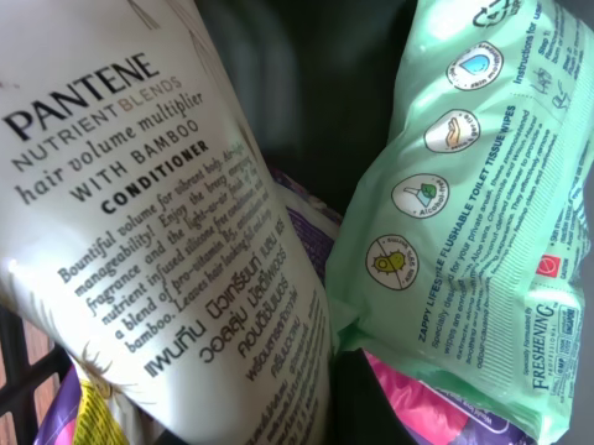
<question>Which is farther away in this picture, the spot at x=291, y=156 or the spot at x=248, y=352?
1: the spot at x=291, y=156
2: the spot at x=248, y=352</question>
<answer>1: the spot at x=291, y=156</answer>
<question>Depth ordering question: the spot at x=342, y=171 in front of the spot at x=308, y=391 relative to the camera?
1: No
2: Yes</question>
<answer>1: No</answer>
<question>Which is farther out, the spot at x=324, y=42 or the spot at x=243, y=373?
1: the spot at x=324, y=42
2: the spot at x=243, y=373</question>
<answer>1: the spot at x=324, y=42</answer>
